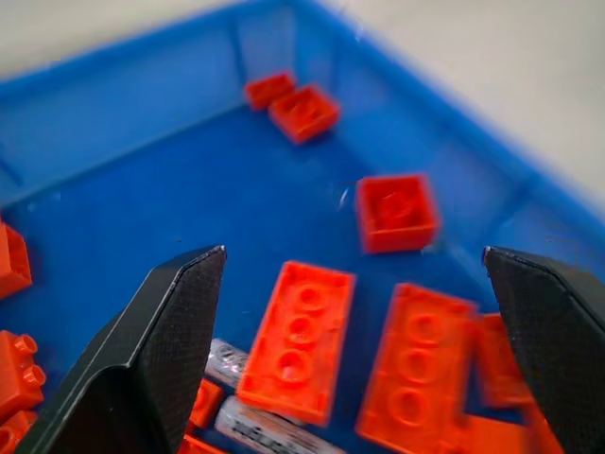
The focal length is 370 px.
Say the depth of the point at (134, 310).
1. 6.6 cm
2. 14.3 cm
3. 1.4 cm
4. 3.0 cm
1. 6.6 cm
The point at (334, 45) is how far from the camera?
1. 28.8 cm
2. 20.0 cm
2. 20.0 cm
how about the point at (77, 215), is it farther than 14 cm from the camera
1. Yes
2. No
1. Yes
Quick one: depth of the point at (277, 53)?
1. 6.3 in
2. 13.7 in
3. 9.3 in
3. 9.3 in
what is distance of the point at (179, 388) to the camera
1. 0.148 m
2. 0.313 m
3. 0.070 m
3. 0.070 m
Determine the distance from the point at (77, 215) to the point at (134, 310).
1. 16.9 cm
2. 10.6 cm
1. 16.9 cm
